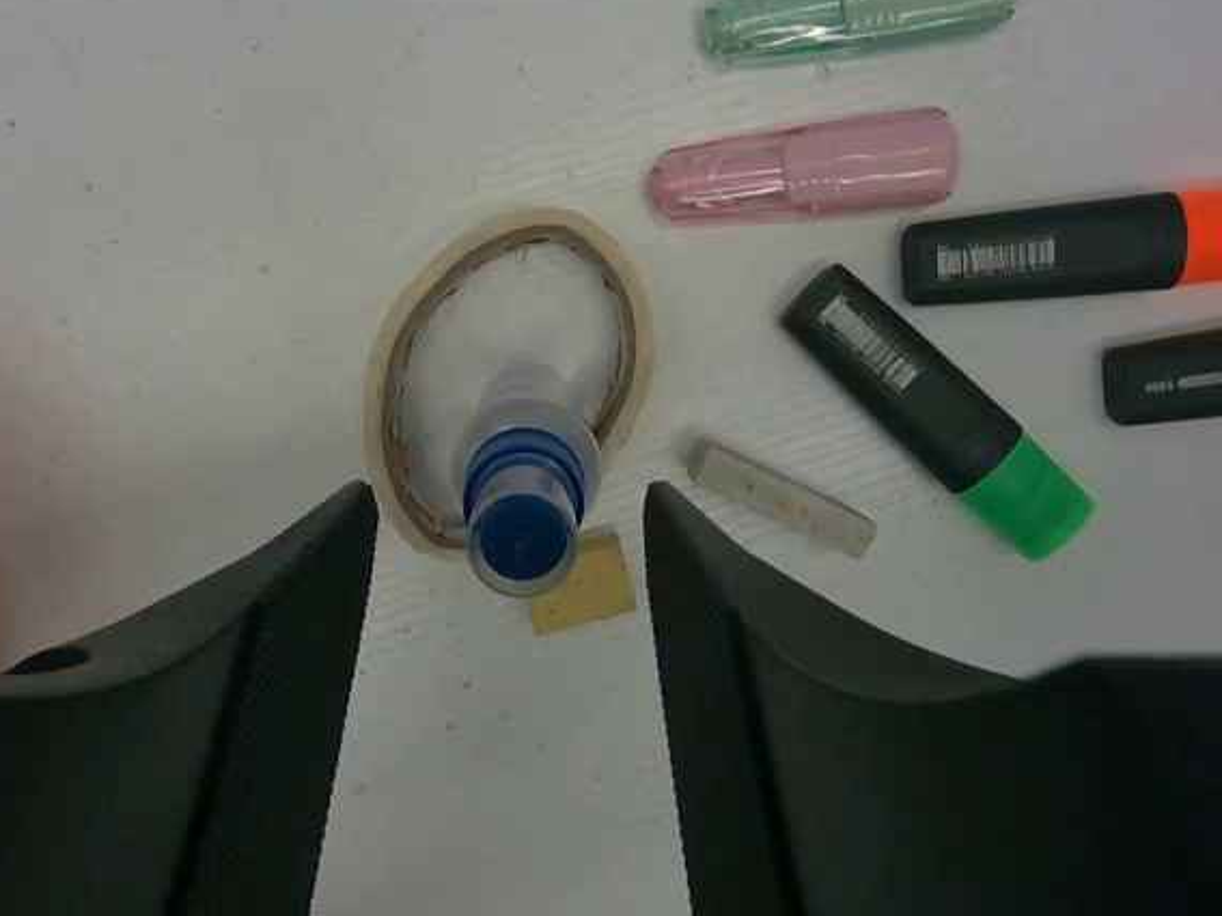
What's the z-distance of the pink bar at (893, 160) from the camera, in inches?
Approximately 9.2 inches.
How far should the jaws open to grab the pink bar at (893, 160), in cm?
I'd put it at 2.3 centimeters.
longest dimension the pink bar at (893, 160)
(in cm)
About 8.6 centimeters, I think.
